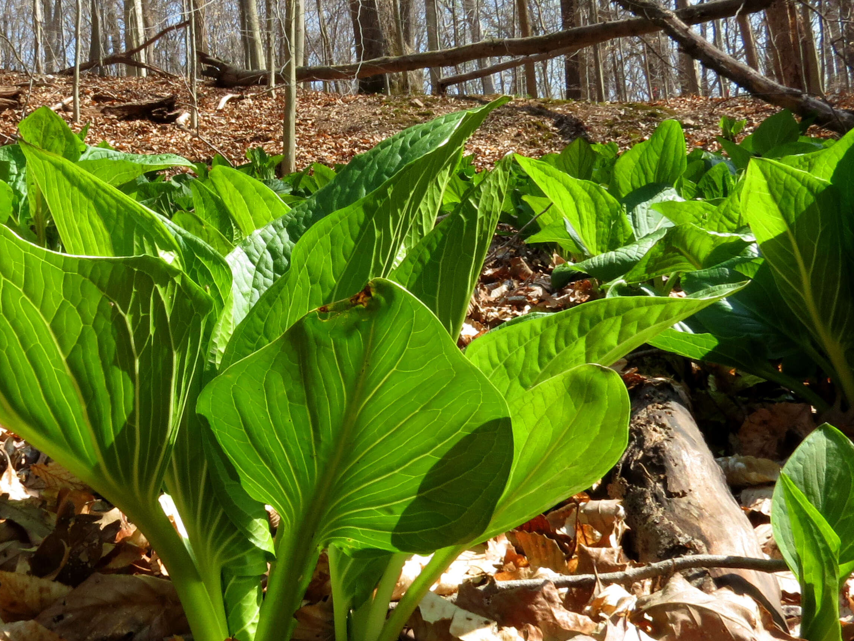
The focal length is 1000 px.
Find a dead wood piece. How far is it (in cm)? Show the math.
Pixel: (683, 495)
Endpoints: (635, 391), (773, 617)
Span in pixels = sqrt((773 - 635)^2 + (617 - 391)^2) = 265 px
Physical span ≈ 22.3 cm
Depth = focal length * physical span / span in pixels = 1000 * 22.3 / 265 = 84.2 cm
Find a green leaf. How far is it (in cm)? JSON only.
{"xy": [359, 439], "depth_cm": 53.9}
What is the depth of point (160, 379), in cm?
55.3
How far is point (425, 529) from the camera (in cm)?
56.1
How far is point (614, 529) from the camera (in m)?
0.86
